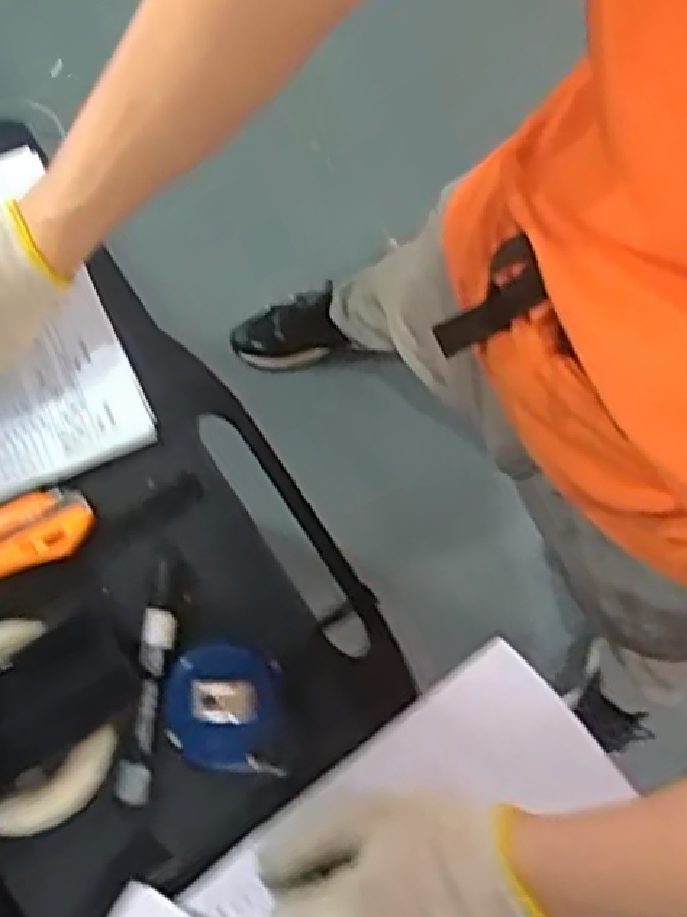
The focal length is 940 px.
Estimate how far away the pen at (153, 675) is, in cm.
54.2
